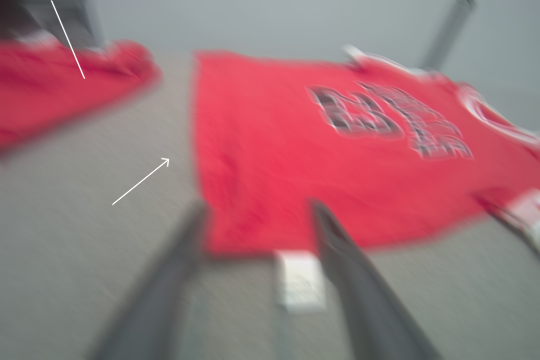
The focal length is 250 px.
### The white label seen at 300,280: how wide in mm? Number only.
25

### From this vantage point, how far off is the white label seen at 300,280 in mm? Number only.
153

